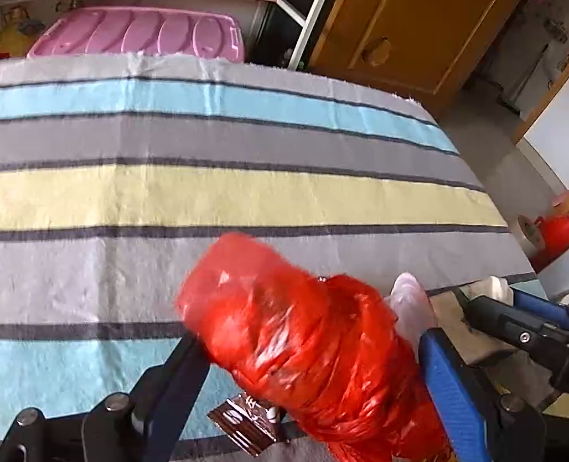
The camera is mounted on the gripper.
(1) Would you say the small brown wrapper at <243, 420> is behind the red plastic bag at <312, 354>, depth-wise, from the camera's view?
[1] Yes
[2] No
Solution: 1
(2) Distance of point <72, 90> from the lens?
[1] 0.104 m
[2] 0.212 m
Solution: 2
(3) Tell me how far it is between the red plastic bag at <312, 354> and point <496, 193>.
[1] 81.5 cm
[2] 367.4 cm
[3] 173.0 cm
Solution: 3
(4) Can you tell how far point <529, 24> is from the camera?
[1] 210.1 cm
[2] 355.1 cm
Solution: 1
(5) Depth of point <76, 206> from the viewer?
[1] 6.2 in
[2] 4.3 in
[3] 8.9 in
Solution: 1
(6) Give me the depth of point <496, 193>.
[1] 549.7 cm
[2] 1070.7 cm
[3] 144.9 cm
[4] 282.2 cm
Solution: 3
